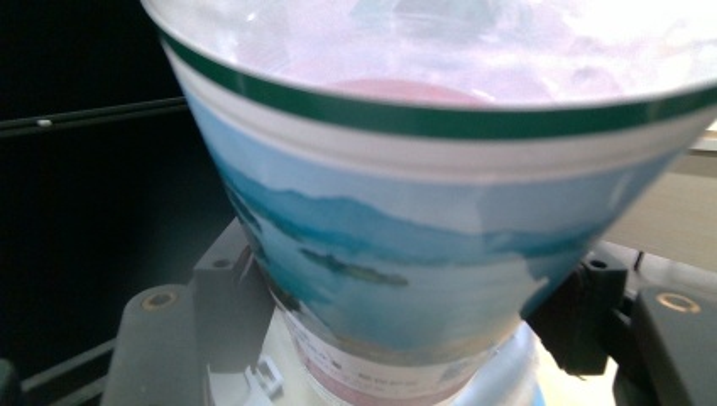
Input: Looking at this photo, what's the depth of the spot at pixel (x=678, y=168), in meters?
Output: I'd estimate 1.28 m.
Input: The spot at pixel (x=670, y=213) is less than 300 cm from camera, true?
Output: Yes
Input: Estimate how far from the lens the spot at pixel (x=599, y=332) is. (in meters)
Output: I'd estimate 0.08 m.
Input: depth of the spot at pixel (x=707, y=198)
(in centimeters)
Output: 124 cm.
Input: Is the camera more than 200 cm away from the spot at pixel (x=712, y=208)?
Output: No
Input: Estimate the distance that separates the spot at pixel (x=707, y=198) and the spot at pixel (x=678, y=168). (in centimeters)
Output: Straight line: 13 cm.
